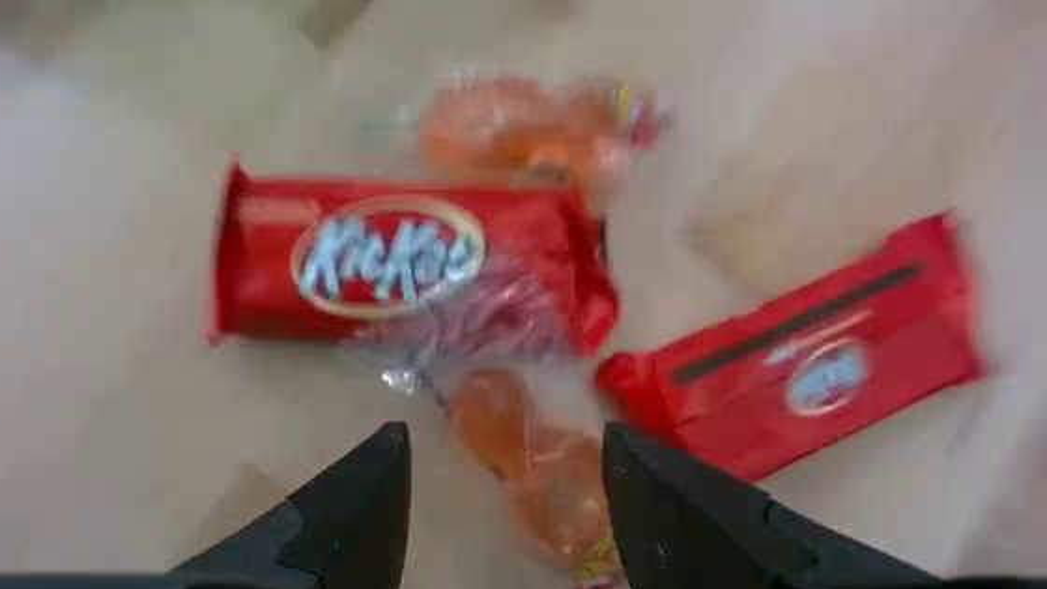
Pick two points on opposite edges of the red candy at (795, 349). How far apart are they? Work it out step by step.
Actual span: about 3.1 cm
Opposite edges: (774, 300), (836, 441)
Span in pixels = sqrt((836 - 774)^2 + (441 - 300)^2) = 154 px
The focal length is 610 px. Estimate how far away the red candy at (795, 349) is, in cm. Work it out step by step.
Distance = focal length * actual span / span in pixels = 610 * 3.1 / 154 = 12.3 cm
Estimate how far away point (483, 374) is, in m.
0.120
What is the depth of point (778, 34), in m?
0.147
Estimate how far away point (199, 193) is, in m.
0.128
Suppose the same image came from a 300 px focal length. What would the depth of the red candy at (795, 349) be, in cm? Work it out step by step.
Distance = focal length * actual span / span in pixels = 300 * 3.1 / 154 = 6.0 cm
